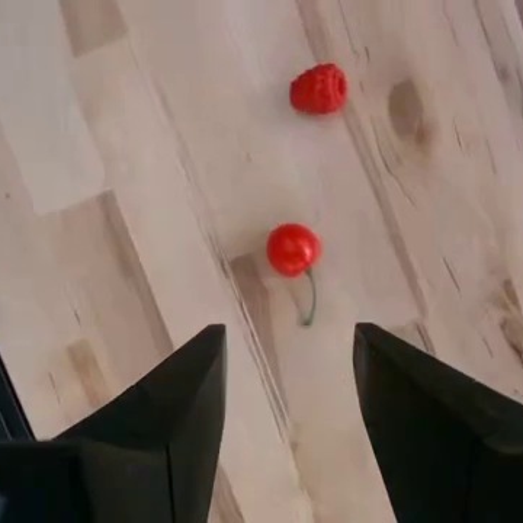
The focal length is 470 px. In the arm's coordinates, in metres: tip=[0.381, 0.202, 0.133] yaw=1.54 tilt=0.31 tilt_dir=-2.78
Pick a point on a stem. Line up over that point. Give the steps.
Stem: pixel (311, 298)
Going straight down, the gripper lands at: (305, 280)
Offset right in the picture ≈ 0.003 m
Offset up in the picture ≈ -0.010 m
Picture right, in the arm's axes = (cos(yaw), sin(yaw)) = (cos(1.54), sin(1.54)) = (0.031, 1.000)
Picture up, in the arm's axes = (-sin(yaw), cos(yaw)) = (-1.000, 0.031)
Move = offset right × picture right + offset up × picture up = 0.003 × (0.031, 1.000) + (-0.010) × (-1.000, 0.031) = (0.010, 0.003) m
New position = tip + move = (0.381, 0.202) + (0.010, 0.003) = (0.391, 0.205) m
Distance to move = √(0.010² + 0.003²) = 0.010 m
Lined up before the move (within 0.02 m)? 0.010 < 0.02, so yes
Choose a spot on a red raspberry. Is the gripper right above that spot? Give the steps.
Red raspberry: pixel (318, 87)
Going straight down, the gripper lands at: (305, 280)
Offset right in the picture ≈ 0.006 m
Offset up in the picture ≈ 0.091 m
Picture right, in the arm's axes = (cos(yaw), sin(yaw)) = (cos(1.54), sin(1.54)) = (0.031, 1.000)
Picture up, in the arm's axes = (-sin(yaw), cos(yaw)) = (-1.000, 0.031)
Move = offset right × picture right + offset up × picture up = 0.006 × (0.031, 1.000) + 0.091 × (-1.000, 0.031) = (-0.091, 0.009) m
New position = tip + move = (0.381, 0.202) + (-0.091, 0.009) = (0.290, 0.211) m
Distance to move = √((-0.091)² + 0.009²) = 0.091 m
Lined up (within 0.02 m)? 0.091 ≥ 0.02, so no
